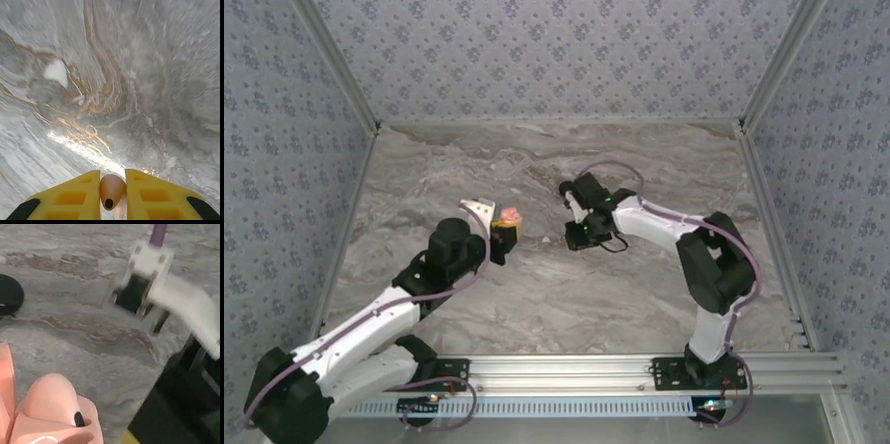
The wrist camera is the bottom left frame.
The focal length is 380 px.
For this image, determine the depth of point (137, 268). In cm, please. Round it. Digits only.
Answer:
22
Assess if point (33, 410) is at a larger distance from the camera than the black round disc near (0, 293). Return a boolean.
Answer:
False
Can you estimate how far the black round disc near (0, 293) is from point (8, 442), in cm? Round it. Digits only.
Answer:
30
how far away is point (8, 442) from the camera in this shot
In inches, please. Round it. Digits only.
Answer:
3
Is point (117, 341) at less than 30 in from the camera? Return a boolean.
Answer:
True
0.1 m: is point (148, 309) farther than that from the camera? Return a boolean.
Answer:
True
